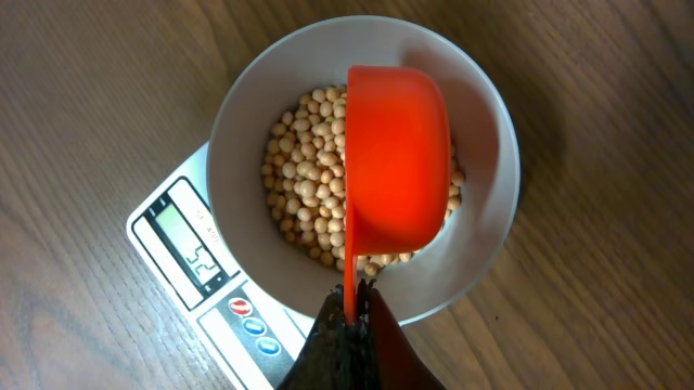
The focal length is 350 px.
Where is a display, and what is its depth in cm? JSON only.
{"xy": [198, 259], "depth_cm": 21.4}
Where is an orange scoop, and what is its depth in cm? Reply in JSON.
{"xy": [396, 130], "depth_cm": 8.9}
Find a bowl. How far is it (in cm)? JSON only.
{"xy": [307, 61], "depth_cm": 14.9}
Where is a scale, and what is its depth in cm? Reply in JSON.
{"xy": [252, 332], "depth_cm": 21.0}
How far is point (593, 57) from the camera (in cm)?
19.9
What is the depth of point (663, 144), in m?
0.195
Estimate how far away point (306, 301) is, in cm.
14.4
